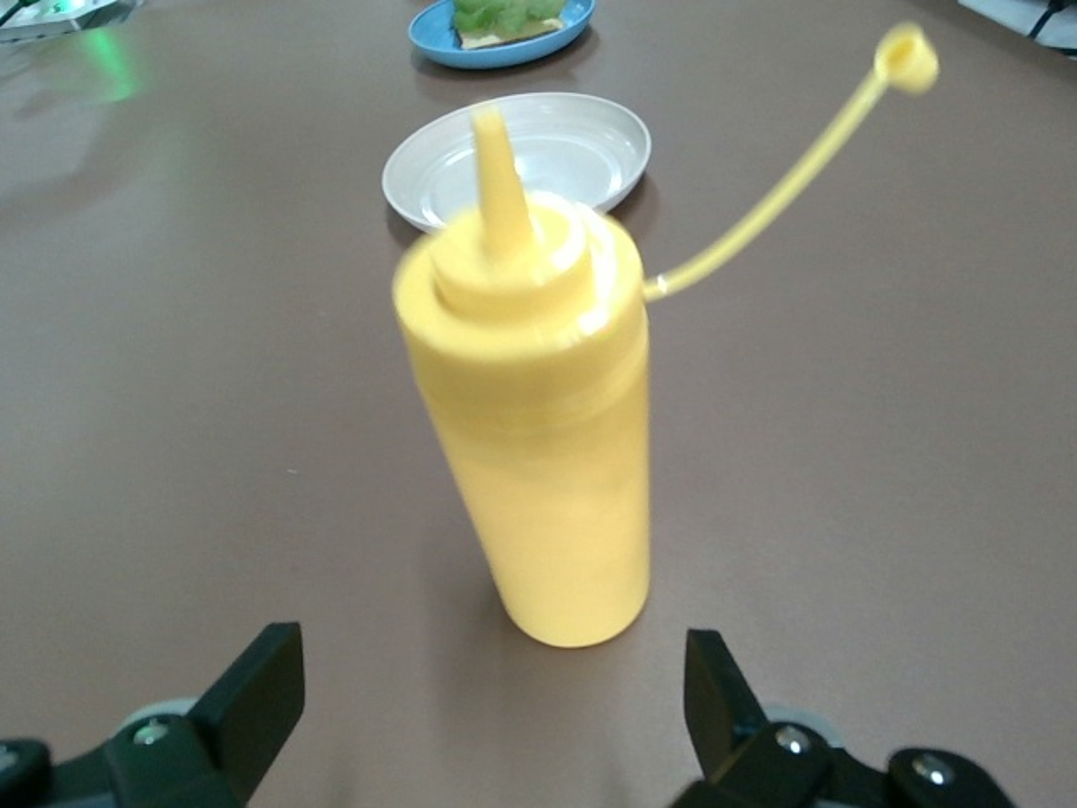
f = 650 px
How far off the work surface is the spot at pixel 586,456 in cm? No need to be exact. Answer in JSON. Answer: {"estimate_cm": 12}
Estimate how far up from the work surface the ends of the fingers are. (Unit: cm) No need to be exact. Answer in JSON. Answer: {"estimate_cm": 10}
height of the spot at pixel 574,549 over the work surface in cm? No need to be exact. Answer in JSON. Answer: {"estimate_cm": 8}
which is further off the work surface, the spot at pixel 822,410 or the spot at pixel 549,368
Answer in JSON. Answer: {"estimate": "spot at pixel 549,368"}
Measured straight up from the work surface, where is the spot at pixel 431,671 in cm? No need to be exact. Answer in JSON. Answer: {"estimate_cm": 0}
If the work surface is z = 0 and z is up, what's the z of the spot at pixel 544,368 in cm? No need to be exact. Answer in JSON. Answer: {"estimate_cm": 16}
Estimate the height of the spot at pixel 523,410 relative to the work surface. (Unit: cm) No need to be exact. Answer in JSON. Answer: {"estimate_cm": 15}
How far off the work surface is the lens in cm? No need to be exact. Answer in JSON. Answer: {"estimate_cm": 26}
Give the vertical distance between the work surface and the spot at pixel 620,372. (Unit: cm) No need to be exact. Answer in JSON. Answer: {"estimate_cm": 15}
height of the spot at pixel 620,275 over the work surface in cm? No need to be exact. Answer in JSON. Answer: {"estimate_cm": 16}
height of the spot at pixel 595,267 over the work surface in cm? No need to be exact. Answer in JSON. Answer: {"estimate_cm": 17}
